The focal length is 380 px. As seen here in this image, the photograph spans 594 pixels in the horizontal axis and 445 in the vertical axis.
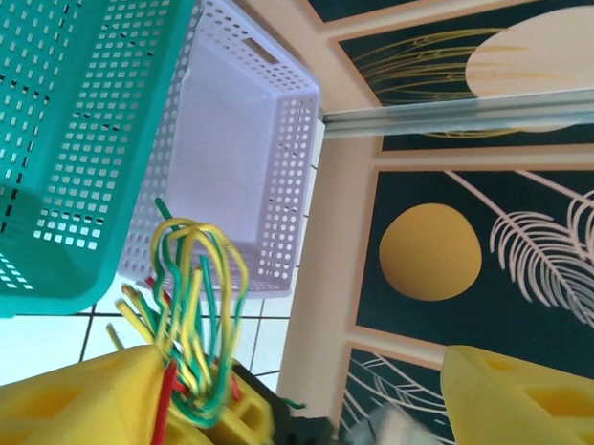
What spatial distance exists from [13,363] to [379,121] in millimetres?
688

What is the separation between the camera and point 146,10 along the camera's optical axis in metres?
0.356

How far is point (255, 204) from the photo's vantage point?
61.1 centimetres

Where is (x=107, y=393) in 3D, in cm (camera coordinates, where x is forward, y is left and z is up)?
(6.9, 3.5, -3.2)

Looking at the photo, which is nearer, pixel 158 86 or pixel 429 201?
pixel 158 86

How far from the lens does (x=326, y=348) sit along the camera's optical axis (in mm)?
735

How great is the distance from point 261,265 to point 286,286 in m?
0.058

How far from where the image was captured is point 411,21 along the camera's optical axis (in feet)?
1.654

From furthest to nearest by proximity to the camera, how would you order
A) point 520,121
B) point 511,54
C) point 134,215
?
1. point 520,121
2. point 511,54
3. point 134,215

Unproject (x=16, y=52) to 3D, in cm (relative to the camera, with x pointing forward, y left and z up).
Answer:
(32.7, 24.3, 14.7)

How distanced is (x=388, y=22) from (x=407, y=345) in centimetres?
51.8

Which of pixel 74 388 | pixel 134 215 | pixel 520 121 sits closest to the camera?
pixel 74 388

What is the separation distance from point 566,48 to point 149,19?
1.707ft

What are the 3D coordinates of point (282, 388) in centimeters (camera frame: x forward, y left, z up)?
(73.4, 2.8, -32.4)

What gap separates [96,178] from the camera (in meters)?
0.327

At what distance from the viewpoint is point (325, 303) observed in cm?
75.6

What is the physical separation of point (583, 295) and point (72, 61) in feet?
2.334

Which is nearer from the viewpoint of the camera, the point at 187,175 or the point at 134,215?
the point at 134,215

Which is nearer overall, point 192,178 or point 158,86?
point 158,86

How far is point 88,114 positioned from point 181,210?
0.169 m

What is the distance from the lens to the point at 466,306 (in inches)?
24.74

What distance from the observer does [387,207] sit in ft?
2.422

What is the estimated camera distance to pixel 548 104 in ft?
1.993
